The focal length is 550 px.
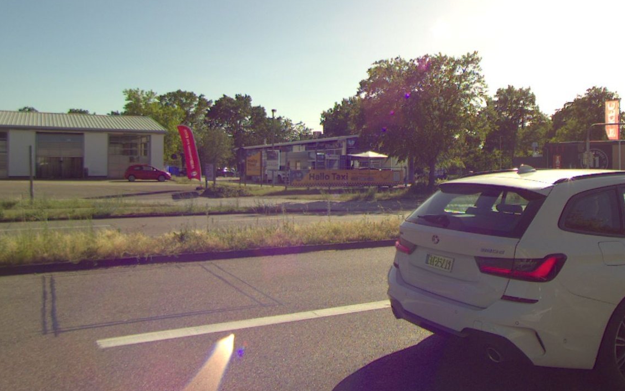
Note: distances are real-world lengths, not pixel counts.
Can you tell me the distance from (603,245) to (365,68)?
3223 cm

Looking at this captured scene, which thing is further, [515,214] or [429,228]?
[429,228]

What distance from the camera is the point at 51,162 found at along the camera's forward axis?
53.0 m

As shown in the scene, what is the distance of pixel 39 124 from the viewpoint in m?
51.3

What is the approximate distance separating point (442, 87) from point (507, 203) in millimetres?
28148

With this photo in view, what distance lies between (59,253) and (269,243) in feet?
10.0

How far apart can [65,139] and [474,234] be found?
5524 centimetres

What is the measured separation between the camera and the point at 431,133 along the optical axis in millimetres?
30910

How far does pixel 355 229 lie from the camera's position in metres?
10.3

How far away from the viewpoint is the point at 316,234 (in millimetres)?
9826

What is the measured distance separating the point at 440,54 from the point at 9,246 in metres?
27.2

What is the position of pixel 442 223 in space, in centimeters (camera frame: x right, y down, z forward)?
(92, 19, 382)

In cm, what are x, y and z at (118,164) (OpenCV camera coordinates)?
(-1876, -297, 5501)

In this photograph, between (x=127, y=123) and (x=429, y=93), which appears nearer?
(x=429, y=93)

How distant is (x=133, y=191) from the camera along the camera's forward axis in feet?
99.6

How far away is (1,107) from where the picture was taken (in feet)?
191

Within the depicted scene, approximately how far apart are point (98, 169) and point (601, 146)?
63604mm

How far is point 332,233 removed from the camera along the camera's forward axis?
32.8 ft

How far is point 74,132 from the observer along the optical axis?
53359 millimetres

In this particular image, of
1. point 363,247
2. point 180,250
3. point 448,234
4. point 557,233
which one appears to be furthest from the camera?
point 363,247

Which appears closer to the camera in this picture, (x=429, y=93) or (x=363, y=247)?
(x=363, y=247)

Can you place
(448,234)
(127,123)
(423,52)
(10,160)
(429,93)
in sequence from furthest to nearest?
(127,123) → (10,160) → (423,52) → (429,93) → (448,234)

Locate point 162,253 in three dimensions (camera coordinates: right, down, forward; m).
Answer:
(-2.22, 0.81, 8.45)
